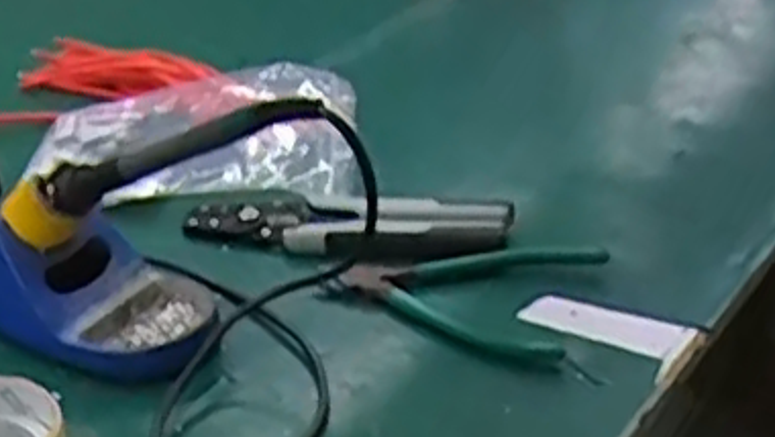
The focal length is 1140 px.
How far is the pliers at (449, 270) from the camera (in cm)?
62.4
